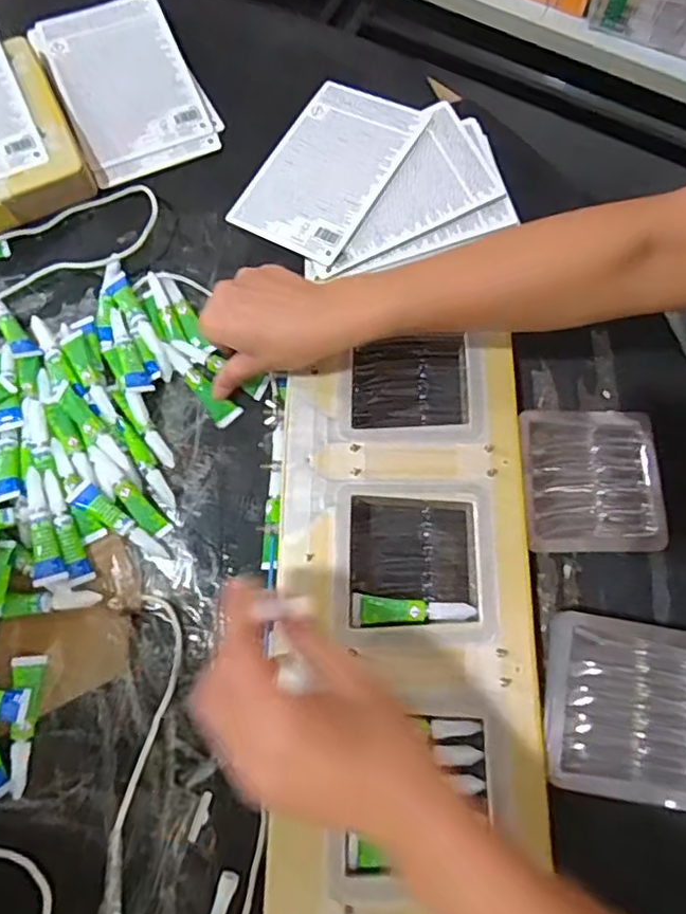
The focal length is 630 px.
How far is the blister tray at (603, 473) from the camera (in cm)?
47.6
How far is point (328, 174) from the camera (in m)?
0.56
